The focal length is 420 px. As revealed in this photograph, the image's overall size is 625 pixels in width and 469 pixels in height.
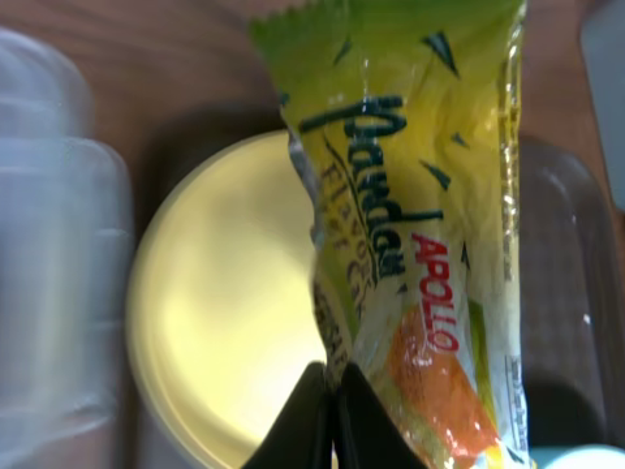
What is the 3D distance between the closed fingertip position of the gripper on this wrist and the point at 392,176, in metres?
0.052

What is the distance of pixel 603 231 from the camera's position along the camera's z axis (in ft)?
0.942

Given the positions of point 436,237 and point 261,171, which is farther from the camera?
point 261,171

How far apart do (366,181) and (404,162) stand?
1.0 cm

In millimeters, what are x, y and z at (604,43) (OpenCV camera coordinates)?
(225, -147, 315)

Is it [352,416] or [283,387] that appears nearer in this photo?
[352,416]

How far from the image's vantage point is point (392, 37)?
0.104 meters

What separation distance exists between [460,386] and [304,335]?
13.8cm

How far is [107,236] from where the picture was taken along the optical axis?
8.45 inches

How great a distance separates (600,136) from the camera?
314mm

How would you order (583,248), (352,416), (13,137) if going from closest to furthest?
1. (352,416)
2. (13,137)
3. (583,248)

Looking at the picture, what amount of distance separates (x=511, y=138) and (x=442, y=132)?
0.016 meters

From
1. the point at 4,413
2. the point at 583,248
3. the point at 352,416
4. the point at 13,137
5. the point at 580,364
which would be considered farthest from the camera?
the point at 583,248

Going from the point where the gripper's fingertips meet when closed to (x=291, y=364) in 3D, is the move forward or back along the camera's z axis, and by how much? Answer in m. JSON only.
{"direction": "forward", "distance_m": 0.126}

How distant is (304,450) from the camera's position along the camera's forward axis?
0.061 m

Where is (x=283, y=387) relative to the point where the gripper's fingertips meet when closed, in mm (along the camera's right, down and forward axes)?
(-17, 45, 122)

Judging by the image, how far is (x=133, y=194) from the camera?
22.5cm

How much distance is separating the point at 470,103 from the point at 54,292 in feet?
0.659

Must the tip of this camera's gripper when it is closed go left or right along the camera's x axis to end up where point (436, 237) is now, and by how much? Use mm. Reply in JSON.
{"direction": "right", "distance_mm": 27}

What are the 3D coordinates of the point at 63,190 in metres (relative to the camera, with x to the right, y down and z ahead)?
(-0.125, -0.022, 0.216)

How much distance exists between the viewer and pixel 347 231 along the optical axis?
10.7 centimetres

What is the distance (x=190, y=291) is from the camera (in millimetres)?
214

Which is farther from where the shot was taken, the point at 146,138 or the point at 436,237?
the point at 146,138

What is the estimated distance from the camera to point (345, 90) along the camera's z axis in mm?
107

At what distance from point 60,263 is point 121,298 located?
0.034m

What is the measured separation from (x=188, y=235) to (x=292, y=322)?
0.070 meters

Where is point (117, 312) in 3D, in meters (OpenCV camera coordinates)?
(-0.095, 0.038, 0.208)
